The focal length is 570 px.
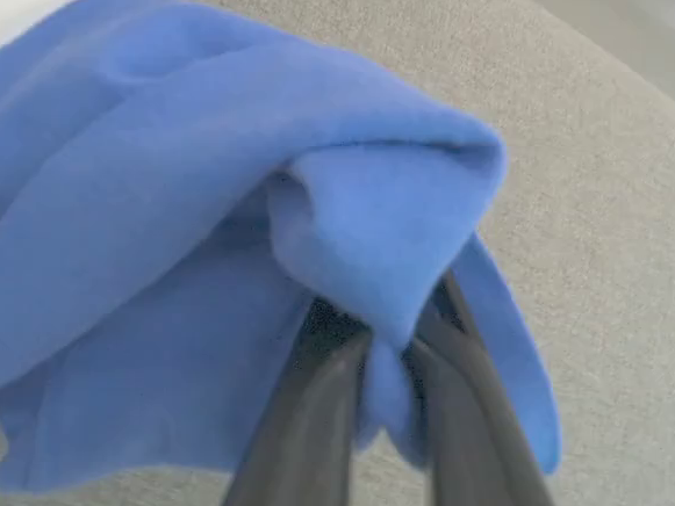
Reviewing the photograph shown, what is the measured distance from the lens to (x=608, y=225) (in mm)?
300

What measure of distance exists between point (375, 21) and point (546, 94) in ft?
0.35

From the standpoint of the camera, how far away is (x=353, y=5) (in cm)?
25.7

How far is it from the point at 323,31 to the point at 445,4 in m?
0.08

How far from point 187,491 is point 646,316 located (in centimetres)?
24.4

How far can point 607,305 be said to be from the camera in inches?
11.39

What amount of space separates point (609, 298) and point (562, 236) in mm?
42

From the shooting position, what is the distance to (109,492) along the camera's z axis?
18.2cm

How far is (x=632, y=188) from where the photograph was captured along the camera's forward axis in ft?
1.03

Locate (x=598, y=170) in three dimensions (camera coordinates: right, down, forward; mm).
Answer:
(145, -46, 306)

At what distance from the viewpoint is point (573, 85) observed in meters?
0.32

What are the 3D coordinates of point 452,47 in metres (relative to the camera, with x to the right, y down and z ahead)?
(0.059, -0.104, 0.278)

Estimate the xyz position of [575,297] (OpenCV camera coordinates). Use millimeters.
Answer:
(118, 22, 280)

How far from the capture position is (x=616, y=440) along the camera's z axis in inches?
11.01

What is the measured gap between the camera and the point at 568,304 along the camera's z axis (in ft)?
0.91

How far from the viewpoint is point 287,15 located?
23.9 centimetres

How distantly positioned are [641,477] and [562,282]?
0.10m
